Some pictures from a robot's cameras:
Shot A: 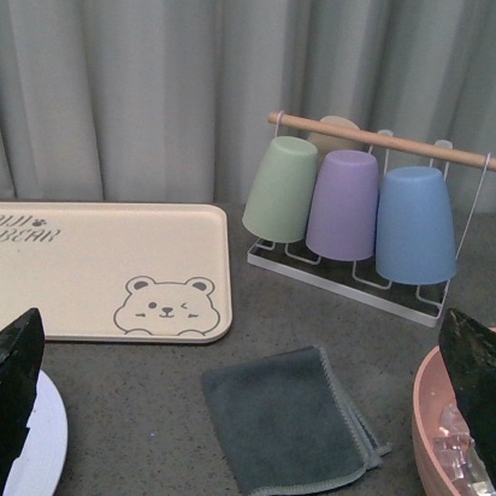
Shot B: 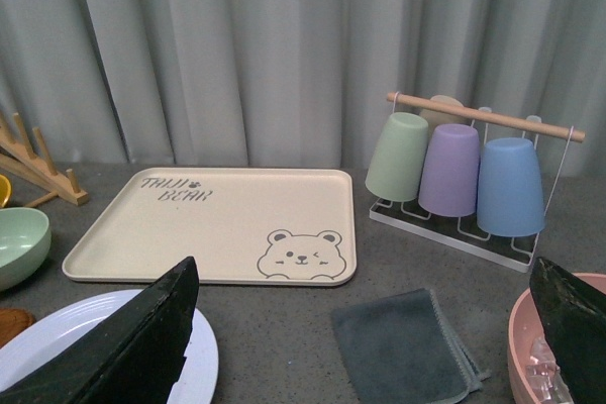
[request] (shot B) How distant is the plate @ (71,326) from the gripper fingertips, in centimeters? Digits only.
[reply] 43.4
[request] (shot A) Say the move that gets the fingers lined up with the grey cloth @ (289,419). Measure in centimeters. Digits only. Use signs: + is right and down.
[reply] (7.3, 28.5)
